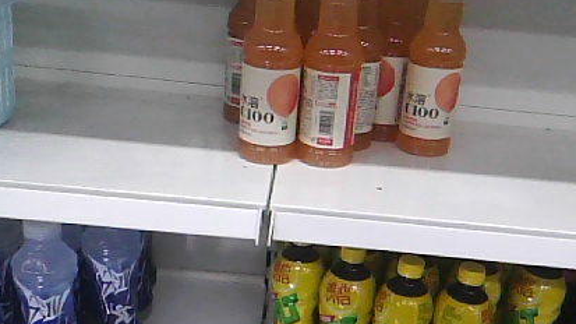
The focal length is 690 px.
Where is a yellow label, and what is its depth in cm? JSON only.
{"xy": [297, 280], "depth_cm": 83.2}
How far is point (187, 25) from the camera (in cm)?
92.4
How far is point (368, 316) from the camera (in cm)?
82.7
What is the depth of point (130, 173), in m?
0.701
